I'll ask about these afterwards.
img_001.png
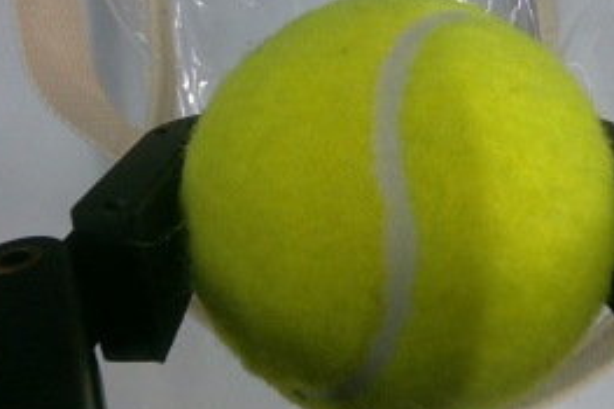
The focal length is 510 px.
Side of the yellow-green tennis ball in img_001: right.
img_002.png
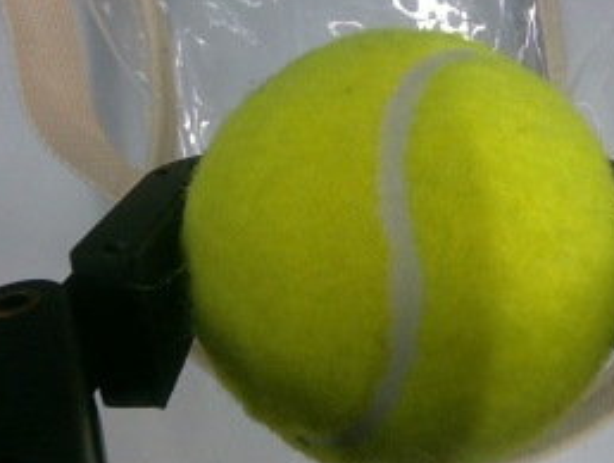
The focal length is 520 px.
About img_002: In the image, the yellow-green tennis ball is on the right.
